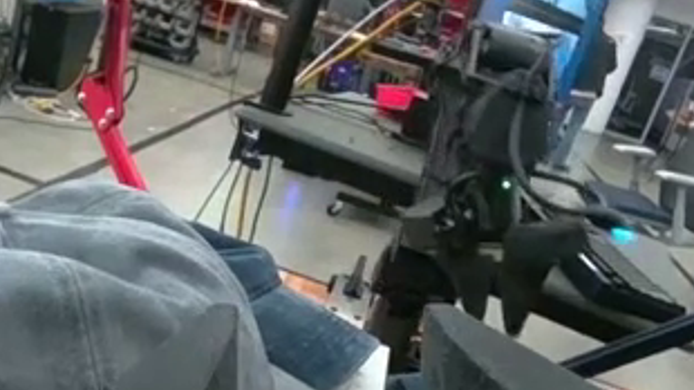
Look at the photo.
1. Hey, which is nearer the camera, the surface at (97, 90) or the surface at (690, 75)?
surface at (97, 90)
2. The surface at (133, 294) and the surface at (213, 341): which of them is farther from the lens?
surface at (133, 294)
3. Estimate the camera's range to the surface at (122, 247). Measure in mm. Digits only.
240
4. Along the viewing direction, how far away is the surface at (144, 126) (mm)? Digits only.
3407
